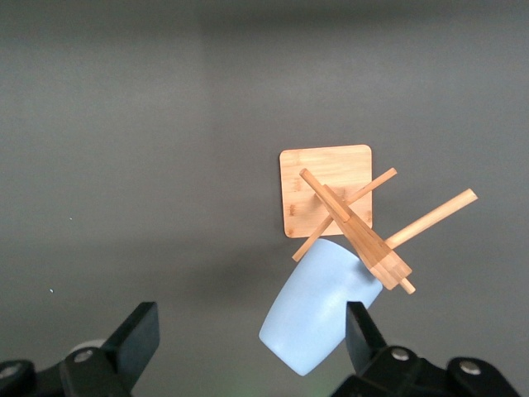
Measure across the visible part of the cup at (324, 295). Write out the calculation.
True size ≈ 10.7 cm
Edges: (277, 355), (355, 257)
Size in the image = sqrt((355 - 277)^2 + (355 - 257)^2) = 125 px
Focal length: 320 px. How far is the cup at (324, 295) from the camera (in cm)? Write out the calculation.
Depth = focal length * true size / size in the image = 320 * 10.7 / 125 = 27.4 cm
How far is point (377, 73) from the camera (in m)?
0.546
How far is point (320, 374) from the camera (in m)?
0.664
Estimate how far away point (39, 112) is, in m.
0.563
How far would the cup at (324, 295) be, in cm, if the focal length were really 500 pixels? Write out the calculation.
Depth = focal length * true size / size in the image = 500 * 10.7 / 125 = 42.8 cm
